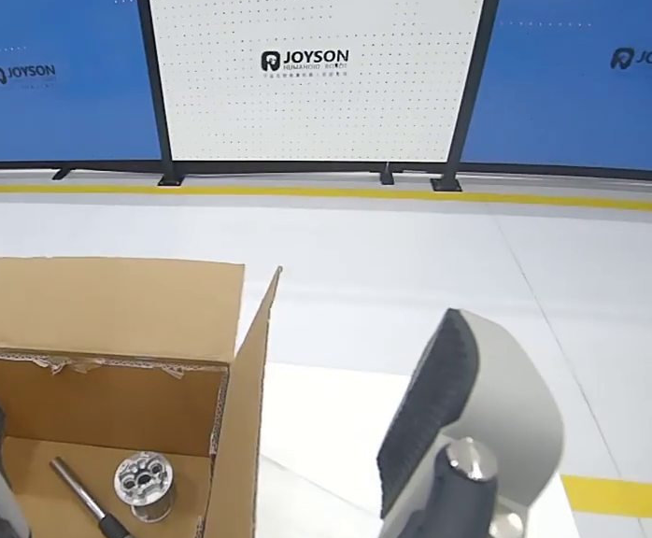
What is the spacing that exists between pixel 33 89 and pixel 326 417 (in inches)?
93.63

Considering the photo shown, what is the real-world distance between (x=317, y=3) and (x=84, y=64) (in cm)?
111.7

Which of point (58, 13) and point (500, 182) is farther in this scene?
point (500, 182)

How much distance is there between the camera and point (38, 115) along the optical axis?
6.990 feet

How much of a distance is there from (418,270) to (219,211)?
957 mm

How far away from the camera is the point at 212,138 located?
2284 millimetres

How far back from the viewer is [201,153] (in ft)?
7.644

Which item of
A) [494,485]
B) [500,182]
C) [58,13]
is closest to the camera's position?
[494,485]

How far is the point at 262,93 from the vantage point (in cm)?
218.7

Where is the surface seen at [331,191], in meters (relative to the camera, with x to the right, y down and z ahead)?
(0.009, -0.367, 2.401)

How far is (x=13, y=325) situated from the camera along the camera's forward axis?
38.9 centimetres

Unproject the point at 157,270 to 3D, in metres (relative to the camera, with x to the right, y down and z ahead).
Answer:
(-0.174, 0.007, 0.440)

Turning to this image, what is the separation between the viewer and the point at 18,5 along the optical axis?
6.024 ft

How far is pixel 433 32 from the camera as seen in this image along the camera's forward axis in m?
2.108

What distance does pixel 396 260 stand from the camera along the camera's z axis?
6.229ft

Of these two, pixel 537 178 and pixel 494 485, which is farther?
pixel 537 178

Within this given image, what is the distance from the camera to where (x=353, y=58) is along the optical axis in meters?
2.143

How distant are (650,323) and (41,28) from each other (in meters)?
2.720

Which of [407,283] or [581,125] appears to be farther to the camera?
[581,125]

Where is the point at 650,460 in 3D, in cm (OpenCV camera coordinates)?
(81.2, 48.8, 127.0)

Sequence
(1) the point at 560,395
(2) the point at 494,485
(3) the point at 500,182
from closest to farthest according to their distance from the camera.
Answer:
(2) the point at 494,485
(1) the point at 560,395
(3) the point at 500,182

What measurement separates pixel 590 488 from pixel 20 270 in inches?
52.28

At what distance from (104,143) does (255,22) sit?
3.254 feet
